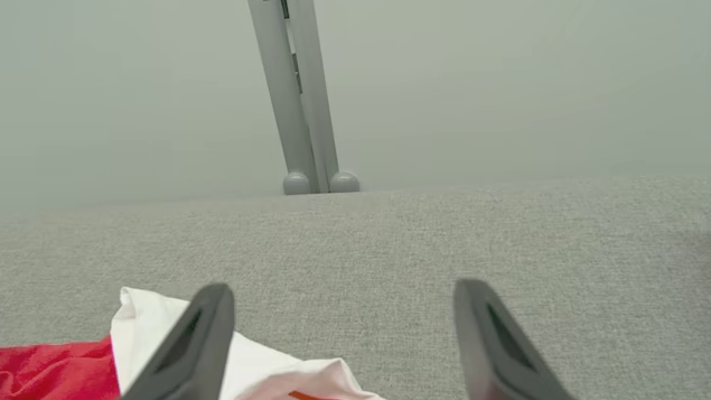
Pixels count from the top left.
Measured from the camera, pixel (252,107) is 74.4 centimeters away.
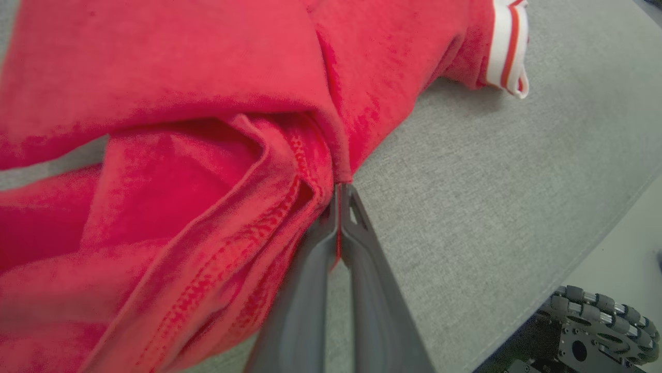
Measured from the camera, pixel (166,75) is 8.3 centimeters away.
